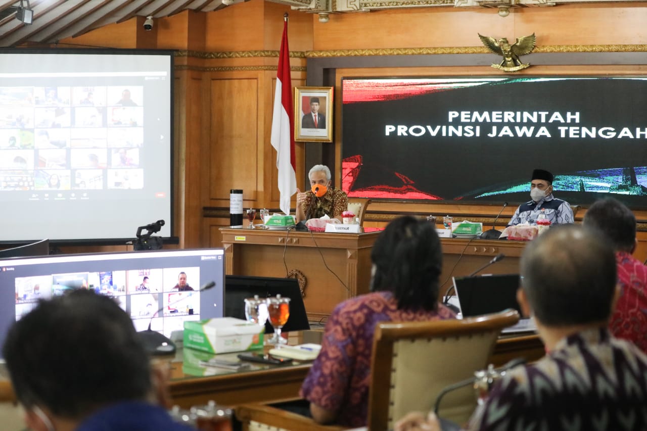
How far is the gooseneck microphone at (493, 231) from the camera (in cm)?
641.0
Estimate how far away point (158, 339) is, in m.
2.699
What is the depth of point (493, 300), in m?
3.025
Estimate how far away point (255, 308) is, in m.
2.805
